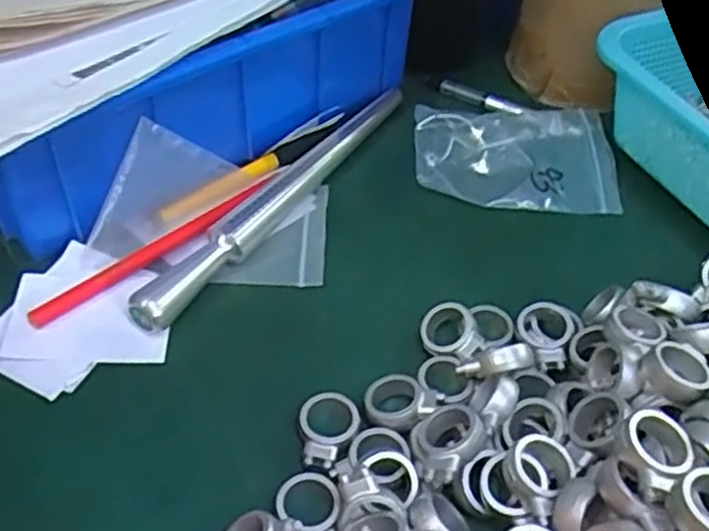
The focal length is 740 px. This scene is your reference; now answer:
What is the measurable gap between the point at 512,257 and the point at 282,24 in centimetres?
17.6

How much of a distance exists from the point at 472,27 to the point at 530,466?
0.327 m

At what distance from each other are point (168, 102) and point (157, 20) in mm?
48

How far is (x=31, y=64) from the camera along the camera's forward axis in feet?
1.179

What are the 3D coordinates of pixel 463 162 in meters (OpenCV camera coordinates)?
(0.065, -0.062, 0.442)

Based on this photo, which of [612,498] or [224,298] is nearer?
[612,498]

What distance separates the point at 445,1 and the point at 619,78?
0.399ft

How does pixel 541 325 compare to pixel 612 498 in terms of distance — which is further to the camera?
pixel 541 325

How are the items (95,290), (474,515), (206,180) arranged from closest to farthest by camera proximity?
1. (474,515)
2. (95,290)
3. (206,180)

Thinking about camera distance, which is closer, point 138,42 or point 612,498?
point 612,498

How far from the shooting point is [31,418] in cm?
32.5

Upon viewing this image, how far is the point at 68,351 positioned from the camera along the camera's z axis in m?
0.344

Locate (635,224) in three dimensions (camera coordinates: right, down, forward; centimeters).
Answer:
(16.1, -2.3, 42.2)

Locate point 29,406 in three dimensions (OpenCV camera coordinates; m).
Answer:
(-0.145, 0.063, 0.330)

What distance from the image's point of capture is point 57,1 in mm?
385

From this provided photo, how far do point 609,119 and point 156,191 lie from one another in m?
0.278

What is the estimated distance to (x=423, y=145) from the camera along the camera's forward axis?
0.446 meters

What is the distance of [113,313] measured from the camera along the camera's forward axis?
1.182 feet

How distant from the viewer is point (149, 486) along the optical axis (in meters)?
0.300

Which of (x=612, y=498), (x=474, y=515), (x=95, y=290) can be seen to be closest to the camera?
(x=612, y=498)

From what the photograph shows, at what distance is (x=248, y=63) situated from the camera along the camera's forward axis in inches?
15.38

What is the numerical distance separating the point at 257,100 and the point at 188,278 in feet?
0.378

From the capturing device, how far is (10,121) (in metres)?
0.321
